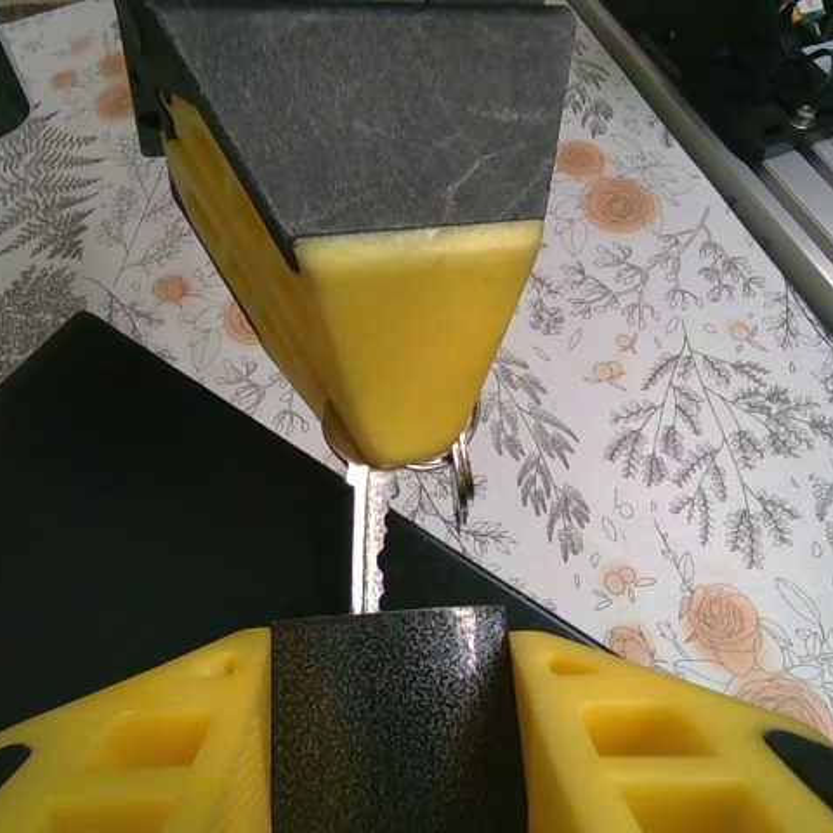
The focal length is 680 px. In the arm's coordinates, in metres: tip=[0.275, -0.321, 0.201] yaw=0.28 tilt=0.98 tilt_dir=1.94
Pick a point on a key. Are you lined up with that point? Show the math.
Key: at (373, 485)
Going straight down, the gripper lands at: (395, 664)
Offset right in the image ≈ -0.003 m
Offset up in the image ≈ 0.026 m
Image right, in the arm's axes = (cos(yaw), sin(yaw)) = (cos(0.28), sin(0.28)) = (0.961, 0.276)
Image up, in the arm's axes = (-sin(yaw), cos(yaw)) = (-0.276, 0.961)
Move = offset right × image right + offset up × image up = -0.003 × (0.961, 0.276) + 0.026 × (-0.276, 0.961) = (-0.010, 0.024) m
Goal = tip + move = (0.275, -0.321) + (-0.010, 0.024) = (0.265, -0.297) m
Length of the move = √((-0.010)² + 0.024²) = 0.026 m
Lined up (within 0.02 m)? 0.026 ≥ 0.02, so no
